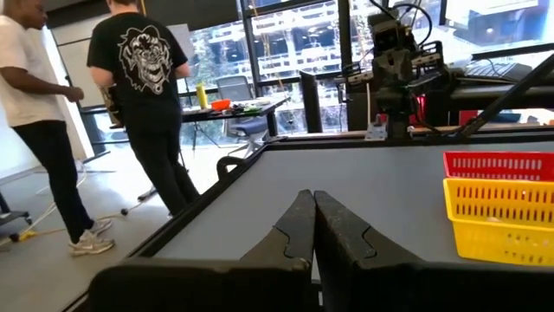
which one closer to camera, pixel (x=256, y=87) or pixel (x=264, y=284)?
=> Pixel (x=264, y=284)
which one closer to camera, pixel (x=34, y=230) or pixel (x=297, y=54)?
=> Pixel (x=34, y=230)
Between pixel (x=256, y=87) and pixel (x=34, y=230), how far is it? Answer in feet.
=> 8.4 feet
